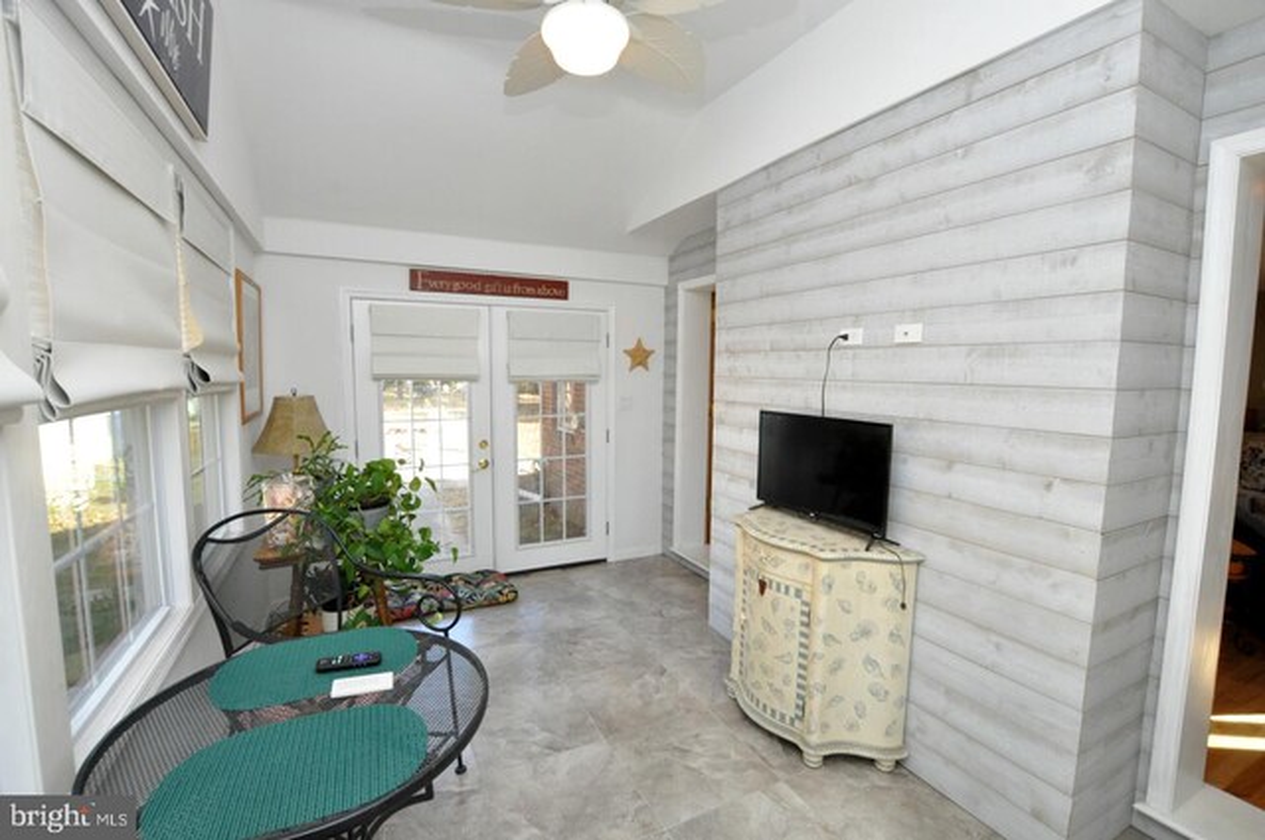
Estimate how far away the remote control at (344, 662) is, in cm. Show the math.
Opposite edges: (314, 665), (382, 658)
Actual size parallel to the image plane ~ 18.1 cm
Apparent size = sqrt((382 - 314)**2 + (665 - 658)**2) = 68 px
Focal length ~ 560 px
Distance = focal length * actual size / apparent size = 560 * 18.1 / 68 = 149.1 cm
